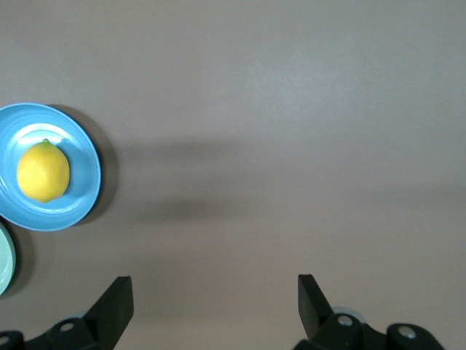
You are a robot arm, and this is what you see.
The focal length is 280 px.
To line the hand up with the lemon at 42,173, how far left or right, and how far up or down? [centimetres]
left by 25.5, up by 3.7
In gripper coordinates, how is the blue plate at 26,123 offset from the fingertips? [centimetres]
left by 30.5, up by 10.9, forward by 28.0
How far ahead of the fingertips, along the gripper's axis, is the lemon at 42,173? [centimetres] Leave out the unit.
23.4
